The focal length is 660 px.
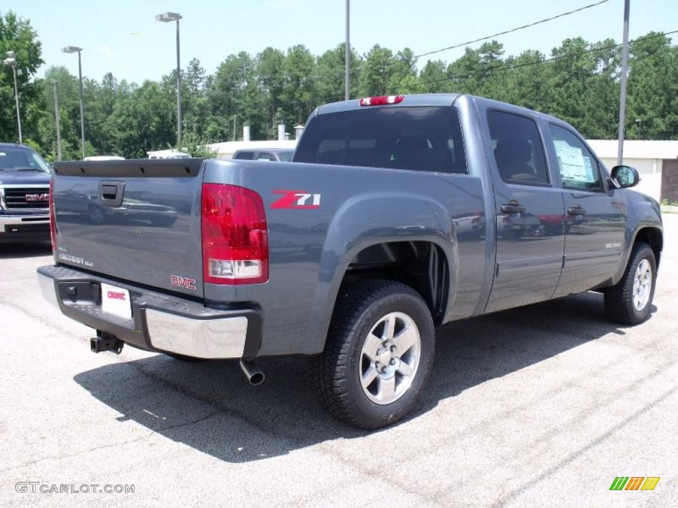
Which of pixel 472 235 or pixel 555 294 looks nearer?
pixel 472 235

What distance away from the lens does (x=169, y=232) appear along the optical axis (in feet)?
10.5

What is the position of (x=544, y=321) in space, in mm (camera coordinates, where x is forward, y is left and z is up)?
(6523, -2017, -659)

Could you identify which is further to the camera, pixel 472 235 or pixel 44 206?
pixel 44 206

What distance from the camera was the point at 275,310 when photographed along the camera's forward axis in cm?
313

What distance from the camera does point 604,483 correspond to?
10.3 ft

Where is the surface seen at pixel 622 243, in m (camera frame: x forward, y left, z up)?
(5.83, -2.49, 0.09)

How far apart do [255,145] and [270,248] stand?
1783 inches

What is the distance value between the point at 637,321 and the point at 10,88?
151 ft

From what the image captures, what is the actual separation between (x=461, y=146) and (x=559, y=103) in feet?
257

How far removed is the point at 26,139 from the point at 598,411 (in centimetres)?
5511

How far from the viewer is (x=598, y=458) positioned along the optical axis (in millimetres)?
3396

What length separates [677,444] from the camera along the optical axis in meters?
3.59

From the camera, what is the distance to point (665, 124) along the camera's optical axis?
65812mm

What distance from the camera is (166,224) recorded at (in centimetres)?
321

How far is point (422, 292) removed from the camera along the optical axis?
413 centimetres

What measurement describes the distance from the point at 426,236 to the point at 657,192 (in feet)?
132

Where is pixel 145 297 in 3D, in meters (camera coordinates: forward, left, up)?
(3.30, 0.96, -0.22)

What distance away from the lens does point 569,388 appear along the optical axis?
4484mm

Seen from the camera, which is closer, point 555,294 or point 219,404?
point 219,404

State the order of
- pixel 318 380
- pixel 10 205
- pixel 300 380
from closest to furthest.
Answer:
pixel 318 380
pixel 300 380
pixel 10 205

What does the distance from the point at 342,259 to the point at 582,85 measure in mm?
83341

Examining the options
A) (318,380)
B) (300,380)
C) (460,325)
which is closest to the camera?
(318,380)
